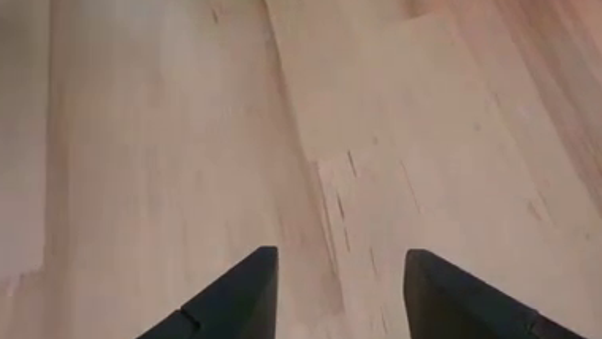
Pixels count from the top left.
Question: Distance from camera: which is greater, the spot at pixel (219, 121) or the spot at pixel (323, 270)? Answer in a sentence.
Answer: I'd go with the spot at pixel (219, 121).

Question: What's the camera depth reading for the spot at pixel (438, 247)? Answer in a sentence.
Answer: I'd estimate 21.5 cm.

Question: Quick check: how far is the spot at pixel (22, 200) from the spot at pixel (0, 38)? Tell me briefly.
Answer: Estimated: 12.7 cm.

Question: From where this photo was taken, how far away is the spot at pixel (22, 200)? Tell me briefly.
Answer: About 27.2 cm from the camera.

